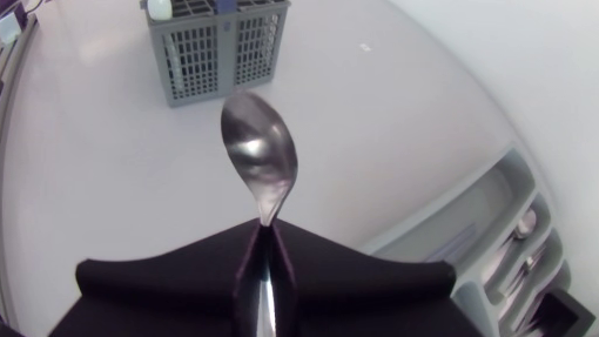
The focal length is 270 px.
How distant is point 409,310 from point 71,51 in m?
0.54

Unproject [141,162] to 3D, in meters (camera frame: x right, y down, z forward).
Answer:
(-0.167, -0.005, 0.250)

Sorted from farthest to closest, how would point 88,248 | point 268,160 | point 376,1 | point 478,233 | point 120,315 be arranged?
1. point 376,1
2. point 478,233
3. point 88,248
4. point 268,160
5. point 120,315

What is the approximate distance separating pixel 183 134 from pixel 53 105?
224 mm

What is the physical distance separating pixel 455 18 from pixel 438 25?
5.4cm

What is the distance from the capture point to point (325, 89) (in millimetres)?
359

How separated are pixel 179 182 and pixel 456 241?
327 millimetres

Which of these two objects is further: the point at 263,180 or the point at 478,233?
the point at 478,233

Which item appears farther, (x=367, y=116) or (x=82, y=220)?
(x=367, y=116)

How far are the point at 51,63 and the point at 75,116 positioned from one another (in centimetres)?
17.9

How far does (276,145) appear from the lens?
98 mm

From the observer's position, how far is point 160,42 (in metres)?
0.21

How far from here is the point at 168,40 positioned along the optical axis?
8.28 inches

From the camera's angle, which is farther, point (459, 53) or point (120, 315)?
point (459, 53)

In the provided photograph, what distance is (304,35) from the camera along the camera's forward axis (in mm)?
420

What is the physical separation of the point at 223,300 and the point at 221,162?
24.4cm

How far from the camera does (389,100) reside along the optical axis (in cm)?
37.9

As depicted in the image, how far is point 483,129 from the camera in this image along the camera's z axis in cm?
41.2

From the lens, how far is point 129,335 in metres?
0.03

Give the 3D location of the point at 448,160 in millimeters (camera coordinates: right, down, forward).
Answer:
(218, -9, 347)

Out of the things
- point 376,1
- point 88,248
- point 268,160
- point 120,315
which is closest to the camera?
point 120,315

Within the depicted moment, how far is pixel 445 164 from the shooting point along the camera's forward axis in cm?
34.2

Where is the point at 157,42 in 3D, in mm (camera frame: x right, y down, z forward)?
(-131, -118, 205)
